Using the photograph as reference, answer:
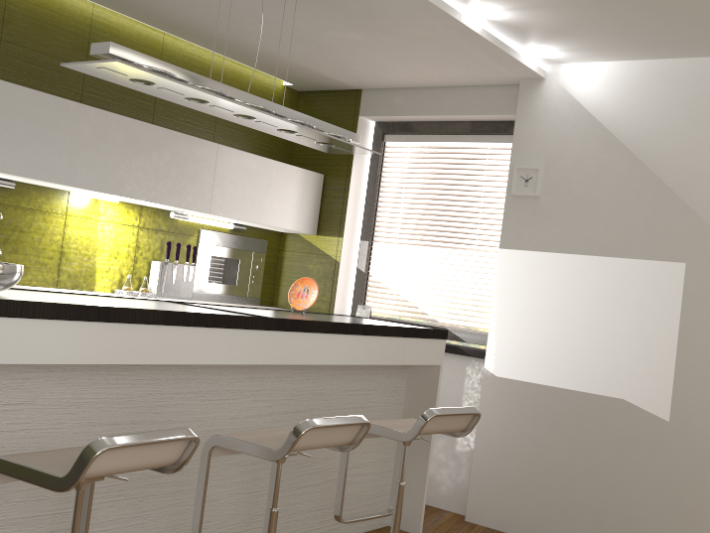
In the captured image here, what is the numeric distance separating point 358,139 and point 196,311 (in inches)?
57.4

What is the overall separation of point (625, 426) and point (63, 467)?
332 cm

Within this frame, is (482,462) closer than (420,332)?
No

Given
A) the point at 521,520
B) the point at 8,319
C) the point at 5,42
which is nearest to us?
the point at 8,319

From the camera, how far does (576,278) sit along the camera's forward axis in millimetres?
4977

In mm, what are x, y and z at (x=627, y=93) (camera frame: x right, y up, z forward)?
(1518, 963, 4908)

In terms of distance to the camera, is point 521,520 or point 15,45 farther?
point 521,520

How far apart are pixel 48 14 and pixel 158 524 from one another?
2801 millimetres

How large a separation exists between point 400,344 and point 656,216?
1574 mm

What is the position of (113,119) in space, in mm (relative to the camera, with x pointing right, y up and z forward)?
(-1287, 784, 4723)

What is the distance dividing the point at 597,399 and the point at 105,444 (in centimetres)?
332

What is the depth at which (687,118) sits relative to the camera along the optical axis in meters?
4.70

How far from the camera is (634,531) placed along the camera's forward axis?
4655mm

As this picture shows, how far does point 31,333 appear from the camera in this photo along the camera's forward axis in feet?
8.96

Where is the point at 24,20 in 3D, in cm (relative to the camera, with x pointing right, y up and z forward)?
(-172, 128, 462)

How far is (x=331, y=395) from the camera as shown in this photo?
4366 mm

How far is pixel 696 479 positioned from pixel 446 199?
2368mm

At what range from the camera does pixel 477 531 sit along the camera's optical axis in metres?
5.03

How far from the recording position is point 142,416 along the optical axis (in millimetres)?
3392

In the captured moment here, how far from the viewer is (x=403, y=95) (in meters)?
5.91

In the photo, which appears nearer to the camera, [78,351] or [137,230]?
[78,351]

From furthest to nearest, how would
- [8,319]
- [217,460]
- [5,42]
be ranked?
[5,42], [217,460], [8,319]

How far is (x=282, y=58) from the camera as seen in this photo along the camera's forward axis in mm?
5522
